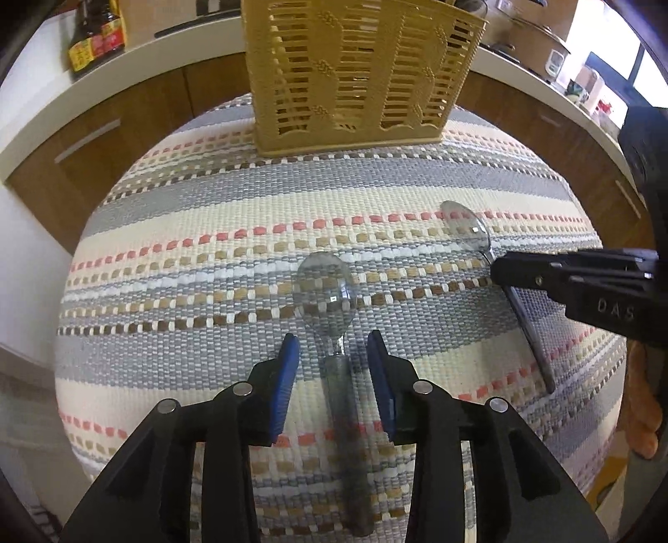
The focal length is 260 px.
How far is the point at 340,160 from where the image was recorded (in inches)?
7.74

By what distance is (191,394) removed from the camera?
0.373 ft

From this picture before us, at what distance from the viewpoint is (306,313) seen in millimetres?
140

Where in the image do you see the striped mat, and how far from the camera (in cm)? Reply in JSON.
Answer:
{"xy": [208, 217], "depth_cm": 16.3}

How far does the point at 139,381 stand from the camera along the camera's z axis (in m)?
0.111

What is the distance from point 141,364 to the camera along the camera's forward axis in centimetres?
11.6

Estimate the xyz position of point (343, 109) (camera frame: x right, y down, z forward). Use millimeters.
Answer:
(7, -129, 168)

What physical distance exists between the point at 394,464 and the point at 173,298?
0.519ft

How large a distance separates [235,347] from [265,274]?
46mm

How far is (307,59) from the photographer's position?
0.123m

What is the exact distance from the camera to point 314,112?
0.544 ft

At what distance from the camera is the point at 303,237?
0.161 metres

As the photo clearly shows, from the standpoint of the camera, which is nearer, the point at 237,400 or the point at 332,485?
the point at 237,400

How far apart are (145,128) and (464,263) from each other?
0.413 metres

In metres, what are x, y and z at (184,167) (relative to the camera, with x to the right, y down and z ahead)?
(-0.133, -0.098, 0.186)

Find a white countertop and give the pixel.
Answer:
[138, 54]

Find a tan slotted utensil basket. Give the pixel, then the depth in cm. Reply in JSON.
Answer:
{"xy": [358, 70], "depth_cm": 13.8}

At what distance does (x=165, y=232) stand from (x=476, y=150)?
1.013 ft

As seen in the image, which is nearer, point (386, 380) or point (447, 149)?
point (386, 380)
